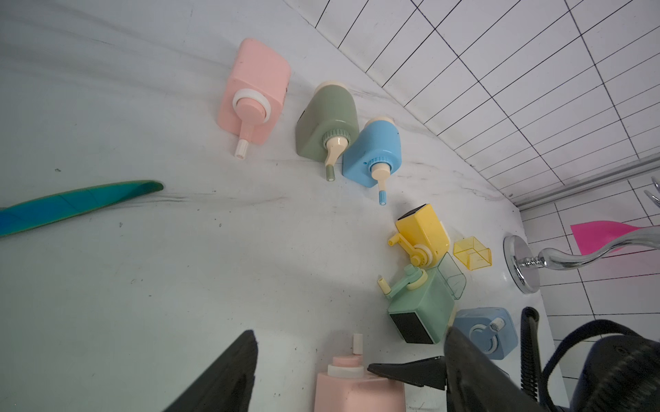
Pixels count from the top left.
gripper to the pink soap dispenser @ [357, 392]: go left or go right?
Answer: right
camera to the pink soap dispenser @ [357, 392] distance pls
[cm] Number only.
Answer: 20.0
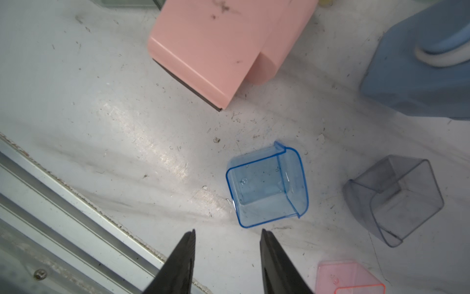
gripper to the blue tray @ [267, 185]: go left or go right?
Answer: right
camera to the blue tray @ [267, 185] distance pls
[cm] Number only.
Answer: 15.5
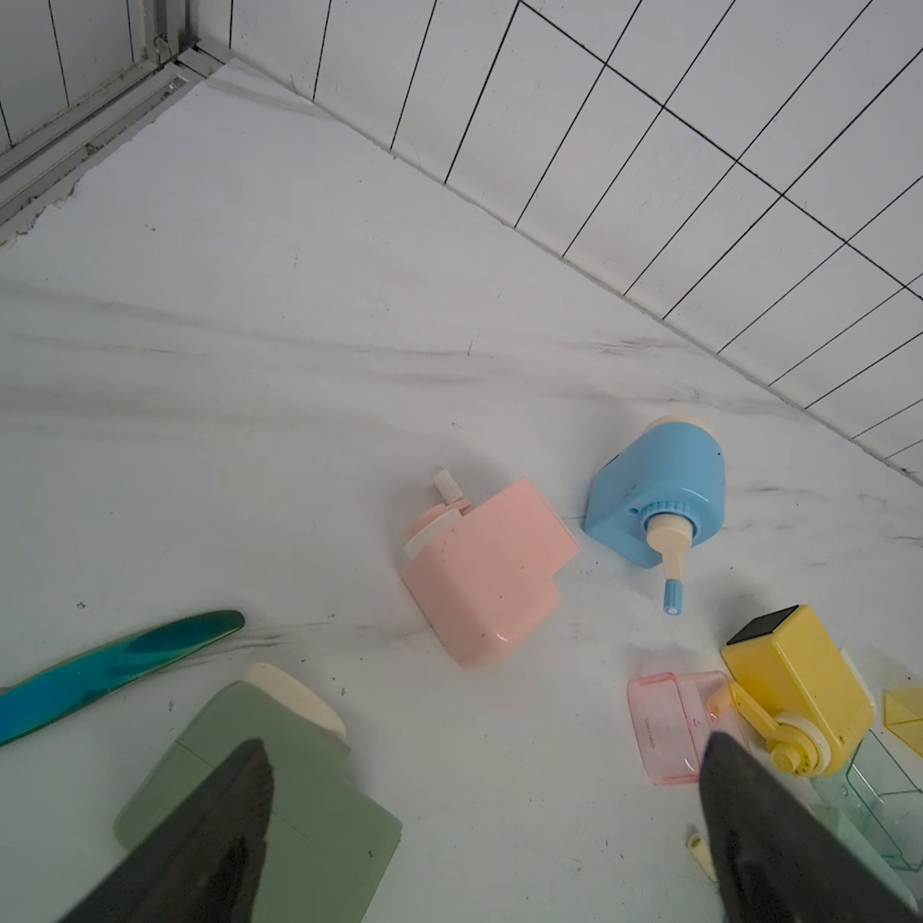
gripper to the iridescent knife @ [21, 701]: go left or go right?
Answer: left
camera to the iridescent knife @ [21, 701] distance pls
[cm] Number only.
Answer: 19.4
